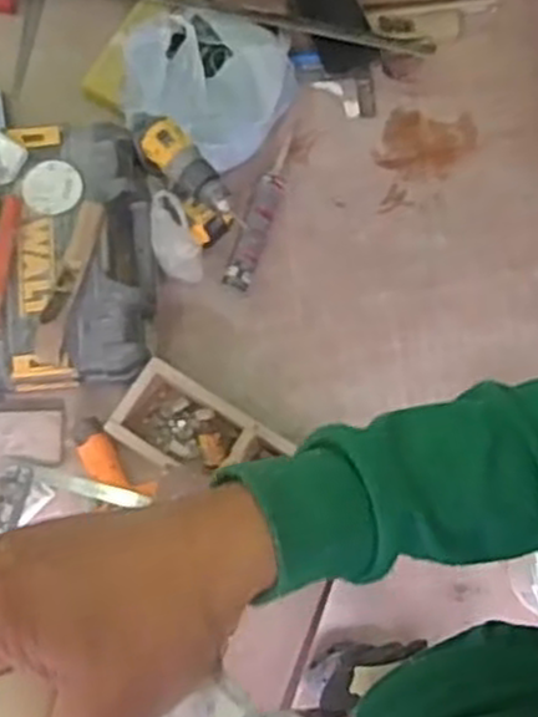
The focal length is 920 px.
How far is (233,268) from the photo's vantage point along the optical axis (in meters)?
1.555

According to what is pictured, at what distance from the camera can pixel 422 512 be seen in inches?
12.38

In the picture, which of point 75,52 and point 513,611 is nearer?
point 513,611

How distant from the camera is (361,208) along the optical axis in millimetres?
1613

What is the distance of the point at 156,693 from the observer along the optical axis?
0.952 ft

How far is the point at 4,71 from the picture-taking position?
1718 mm

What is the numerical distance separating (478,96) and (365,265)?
1.203ft

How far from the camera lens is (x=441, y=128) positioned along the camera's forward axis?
1652 mm

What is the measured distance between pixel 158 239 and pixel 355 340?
0.376 meters

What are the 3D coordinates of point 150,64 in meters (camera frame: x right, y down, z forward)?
(-0.195, -0.484, 1.549)

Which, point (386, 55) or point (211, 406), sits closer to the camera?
point (211, 406)

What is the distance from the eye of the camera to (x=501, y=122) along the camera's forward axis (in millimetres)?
1626

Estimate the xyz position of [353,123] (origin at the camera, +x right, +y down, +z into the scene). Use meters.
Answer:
(0.150, -0.418, 1.659)

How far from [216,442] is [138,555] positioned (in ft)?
3.923

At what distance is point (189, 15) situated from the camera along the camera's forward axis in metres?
1.627

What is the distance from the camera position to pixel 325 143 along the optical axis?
1.649 m

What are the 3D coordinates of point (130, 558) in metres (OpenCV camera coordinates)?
(-0.045, 0.065, 0.297)

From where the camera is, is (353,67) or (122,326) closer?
(122,326)

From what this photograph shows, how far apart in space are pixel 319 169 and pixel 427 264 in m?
0.262

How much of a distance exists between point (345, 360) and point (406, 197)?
0.300 meters

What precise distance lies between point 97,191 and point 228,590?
4.322 feet
